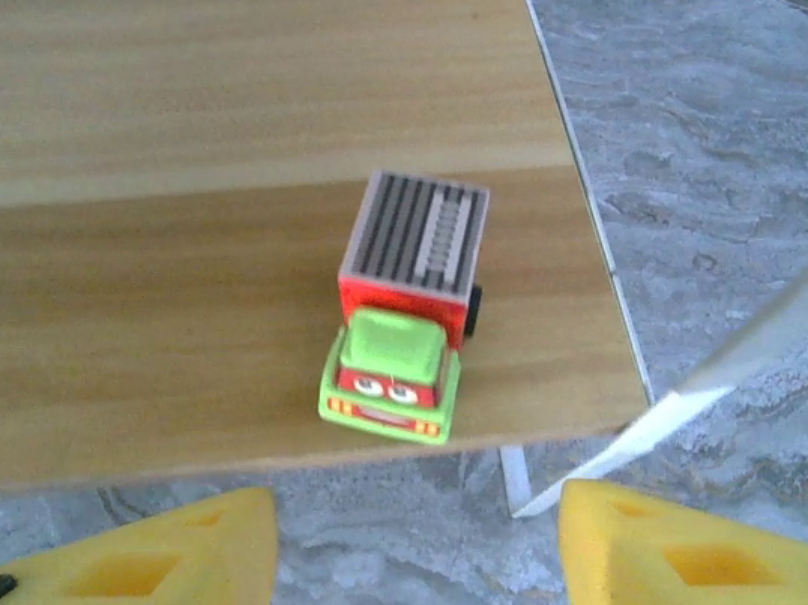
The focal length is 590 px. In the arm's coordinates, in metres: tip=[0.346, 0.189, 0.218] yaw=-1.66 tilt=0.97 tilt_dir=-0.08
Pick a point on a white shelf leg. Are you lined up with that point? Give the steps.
White shelf leg: pixel (741, 365)
Where the gripper would land if lowered straight down: (424, 588)
Offset right in the picture ≈ 0.055 m
Offset up in the picture ≈ 0.022 m
Picture right, in the arm's axes = (cos(yaw), sin(yaw)) = (cos(-1.66), sin(-1.66)) = (-0.089, -0.996)
Picture up, in the arm's axes = (-sin(yaw), cos(yaw)) = (0.996, -0.089)
Move = offset right × picture right + offset up × picture up = 0.055 × (-0.089, -0.996) + 0.022 × (0.996, -0.089) = (0.017, -0.057) m
Target = tip + move = (0.346, 0.189) + (0.017, -0.057) = (0.363, 0.132) m
Length of the move = √(0.017² + (-0.057)²) = 0.059 m
Lined up (within 0.02 m)? 0.059 ≥ 0.02, so no
